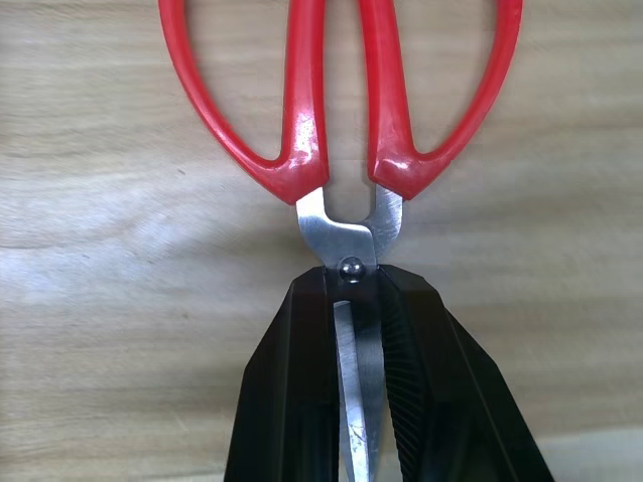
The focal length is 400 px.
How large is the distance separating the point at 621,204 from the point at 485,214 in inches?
1.56

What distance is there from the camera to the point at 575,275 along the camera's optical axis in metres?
0.110

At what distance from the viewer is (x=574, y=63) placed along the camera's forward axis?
0.106 m

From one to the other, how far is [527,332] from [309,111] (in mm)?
85

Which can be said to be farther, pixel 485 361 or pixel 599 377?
pixel 599 377

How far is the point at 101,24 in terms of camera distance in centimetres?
9.9

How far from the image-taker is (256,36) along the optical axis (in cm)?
10.1

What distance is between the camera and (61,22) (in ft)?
0.323

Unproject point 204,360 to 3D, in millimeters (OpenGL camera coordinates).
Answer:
(-32, -32, -106)

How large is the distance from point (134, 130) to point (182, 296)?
45 mm

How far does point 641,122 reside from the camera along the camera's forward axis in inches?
4.17

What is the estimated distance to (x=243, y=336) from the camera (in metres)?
0.106

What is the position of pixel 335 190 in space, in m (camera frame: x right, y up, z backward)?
(0.003, 0.013, -0.103)

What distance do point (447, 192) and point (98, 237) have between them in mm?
93

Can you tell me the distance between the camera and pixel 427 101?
10.3cm

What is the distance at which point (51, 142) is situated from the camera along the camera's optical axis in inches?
3.96

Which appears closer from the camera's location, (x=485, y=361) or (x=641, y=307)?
(x=485, y=361)

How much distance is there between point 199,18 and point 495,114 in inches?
3.18

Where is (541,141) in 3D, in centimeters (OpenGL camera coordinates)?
(6.0, 2.7, -10.7)

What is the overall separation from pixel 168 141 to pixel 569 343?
0.124 meters
